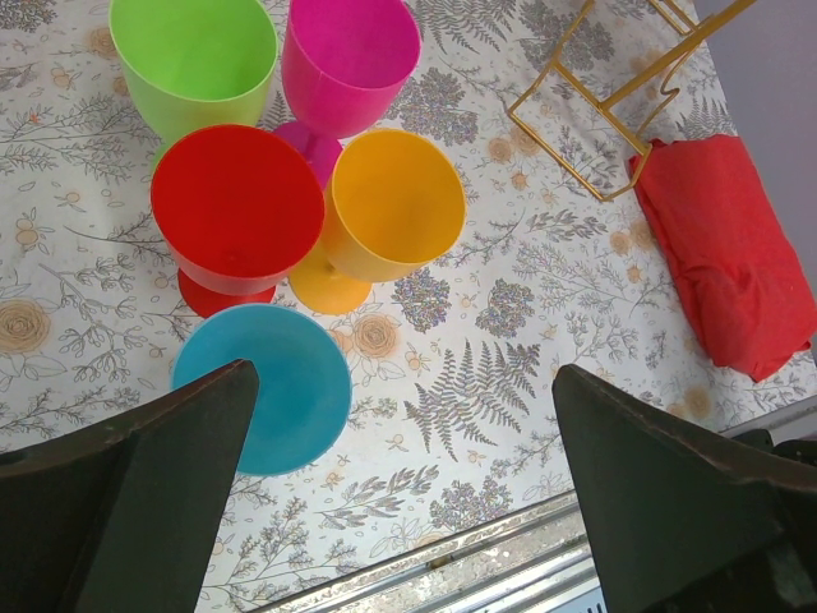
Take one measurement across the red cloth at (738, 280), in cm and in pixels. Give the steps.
Real size: about 30.8 cm
Endpoints: (680, 142), (777, 370)
Size in pixels = sqrt((777 - 680)^2 + (370 - 142)^2) = 248 px
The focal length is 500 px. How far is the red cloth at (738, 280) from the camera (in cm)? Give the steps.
Depth = focal length * real size / size in pixels = 500 * 30.8 / 248 = 62.1 cm
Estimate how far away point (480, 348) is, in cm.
47.3
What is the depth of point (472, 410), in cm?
45.7
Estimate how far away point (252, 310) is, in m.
0.243
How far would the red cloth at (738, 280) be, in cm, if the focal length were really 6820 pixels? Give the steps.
Depth = focal length * real size / size in pixels = 6820 * 30.8 / 248 = 847.0 cm
